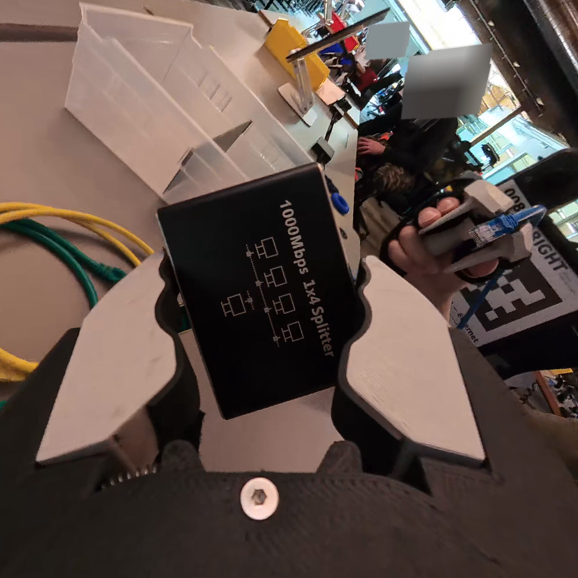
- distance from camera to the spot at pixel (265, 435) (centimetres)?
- Estimated at 30.6 centimetres.
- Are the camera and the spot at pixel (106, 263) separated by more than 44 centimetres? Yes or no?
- no
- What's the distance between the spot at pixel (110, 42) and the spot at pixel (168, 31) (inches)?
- It comes to 6.3 inches.
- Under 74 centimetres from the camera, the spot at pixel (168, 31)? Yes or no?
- yes
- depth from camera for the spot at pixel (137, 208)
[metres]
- Around 0.327 metres.
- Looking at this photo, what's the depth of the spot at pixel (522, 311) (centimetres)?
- About 72.3 centimetres.
